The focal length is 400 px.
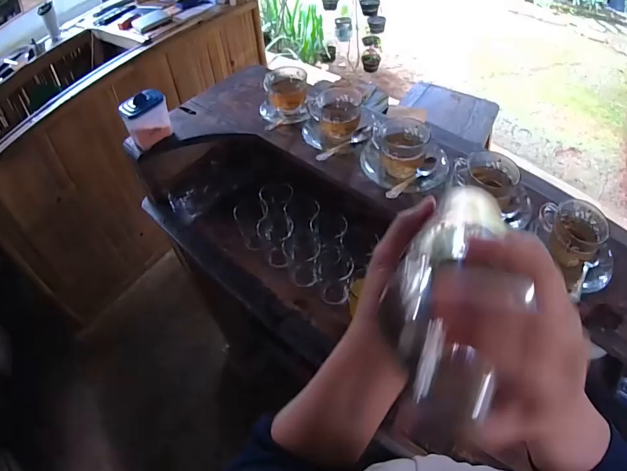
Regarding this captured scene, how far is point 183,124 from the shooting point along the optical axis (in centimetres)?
77.4

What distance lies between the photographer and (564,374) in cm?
14.4

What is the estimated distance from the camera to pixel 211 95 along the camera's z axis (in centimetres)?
84.5

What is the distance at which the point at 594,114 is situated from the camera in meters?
2.85

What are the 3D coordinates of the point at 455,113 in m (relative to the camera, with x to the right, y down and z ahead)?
(0.446, -0.402, 1.196)

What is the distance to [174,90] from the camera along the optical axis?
1400 mm

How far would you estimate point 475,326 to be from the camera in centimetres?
14.8

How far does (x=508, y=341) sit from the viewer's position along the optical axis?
0.14 metres

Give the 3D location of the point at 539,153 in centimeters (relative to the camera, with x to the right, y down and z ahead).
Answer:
(165.3, -63.9, 259.0)

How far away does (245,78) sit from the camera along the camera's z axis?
0.86m

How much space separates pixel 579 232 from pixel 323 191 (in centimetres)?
46.5

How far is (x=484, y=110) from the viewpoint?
3.963 feet

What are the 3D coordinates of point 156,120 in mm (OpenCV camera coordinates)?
(-308, -221, 710)

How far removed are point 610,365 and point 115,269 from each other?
5.572 feet

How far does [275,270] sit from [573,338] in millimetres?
570
